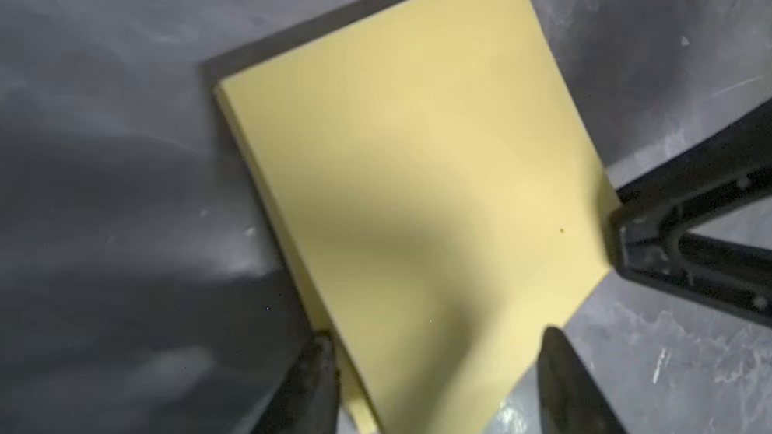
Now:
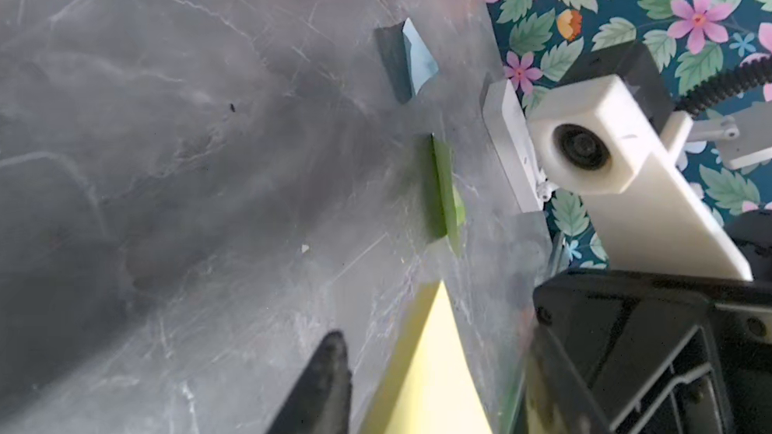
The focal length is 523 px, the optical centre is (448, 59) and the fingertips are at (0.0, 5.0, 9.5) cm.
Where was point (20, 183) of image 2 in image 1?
out of view
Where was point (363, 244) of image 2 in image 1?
[737, 74]
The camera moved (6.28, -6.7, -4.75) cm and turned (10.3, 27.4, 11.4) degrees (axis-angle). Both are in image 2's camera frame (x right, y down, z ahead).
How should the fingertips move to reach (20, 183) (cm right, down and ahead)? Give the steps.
Match in image 1: out of view, so can't triangulate
Estimated depth ~ 16.0 cm
Right of the camera ~ -13.1 cm
Down from the camera ~ 3.6 cm
Offset = (right, down, depth) - fingertips = (-13.1, 3.6, 16.0) - (0.0, 5.0, 9.5) = (-13.1, -1.4, 6.5) cm
If I closed now, would that point be between the fingertips? no
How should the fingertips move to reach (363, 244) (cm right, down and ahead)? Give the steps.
Match in image 1: (737, 74)
Lens distortion: small, but non-square pixels can throw off triangulation
Estimated depth ~ 31.3 cm
Right of the camera ~ -5.1 cm
Down from the camera ~ 10.4 cm
Offset = (right, down, depth) - fingertips = (-5.1, 10.4, 31.3) - (0.0, 5.0, 9.5) = (-5.1, 5.4, 21.8) cm
If I closed now, would that point be between the fingertips? no
